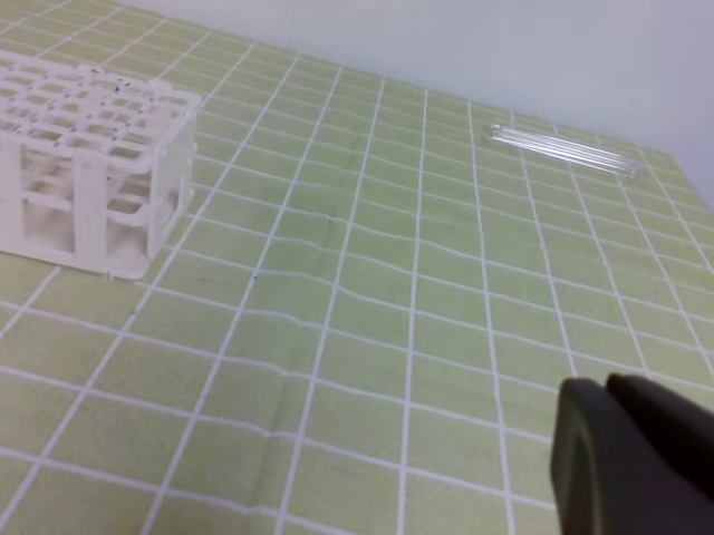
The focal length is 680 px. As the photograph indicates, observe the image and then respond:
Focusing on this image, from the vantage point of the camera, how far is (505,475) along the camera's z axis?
1.056ft

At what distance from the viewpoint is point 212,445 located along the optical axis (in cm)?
29.3

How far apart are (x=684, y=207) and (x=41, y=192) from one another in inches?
22.50

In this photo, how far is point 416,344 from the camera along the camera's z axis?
385 millimetres

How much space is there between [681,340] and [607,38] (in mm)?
401

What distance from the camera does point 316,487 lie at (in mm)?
289

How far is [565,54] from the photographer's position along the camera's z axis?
2.417 feet

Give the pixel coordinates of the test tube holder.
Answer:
(90, 166)

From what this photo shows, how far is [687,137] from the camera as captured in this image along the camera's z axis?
0.772 metres

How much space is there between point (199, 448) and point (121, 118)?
194 mm

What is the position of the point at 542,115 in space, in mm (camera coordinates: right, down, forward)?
(225, -195, 775)

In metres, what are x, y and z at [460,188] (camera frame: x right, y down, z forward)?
(0.097, -0.082, 0.571)

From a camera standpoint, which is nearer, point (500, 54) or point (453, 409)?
point (453, 409)

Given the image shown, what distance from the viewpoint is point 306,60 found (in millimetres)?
741

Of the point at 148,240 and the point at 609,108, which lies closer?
the point at 148,240

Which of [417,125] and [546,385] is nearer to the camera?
[546,385]

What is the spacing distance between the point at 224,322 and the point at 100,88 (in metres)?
0.152

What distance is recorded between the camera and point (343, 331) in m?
0.377
